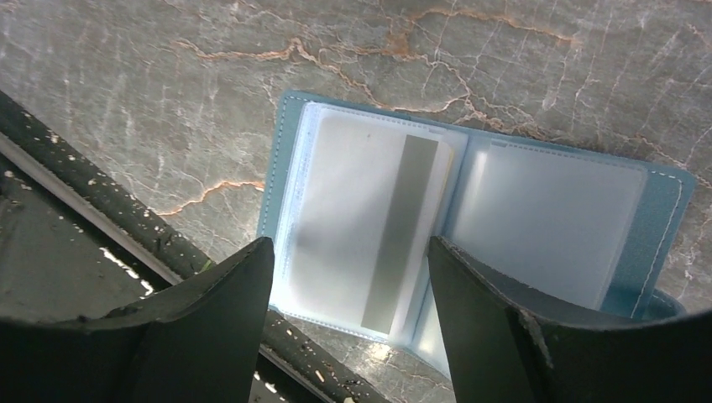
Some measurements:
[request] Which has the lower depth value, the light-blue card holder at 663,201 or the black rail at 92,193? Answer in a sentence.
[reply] Of the two, the light-blue card holder at 663,201 and the black rail at 92,193, the one nearest the camera is the light-blue card holder.
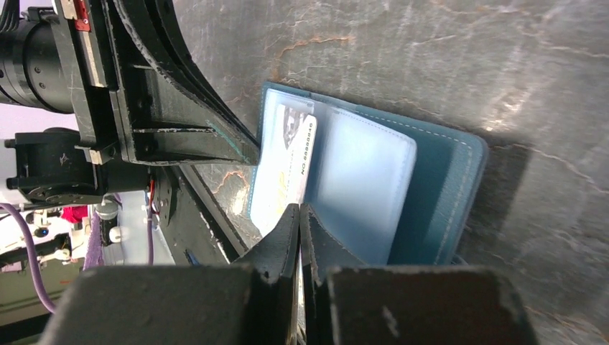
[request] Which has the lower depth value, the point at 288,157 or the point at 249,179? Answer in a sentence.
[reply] Of the two, the point at 288,157 and the point at 249,179, the one nearest the camera is the point at 288,157.
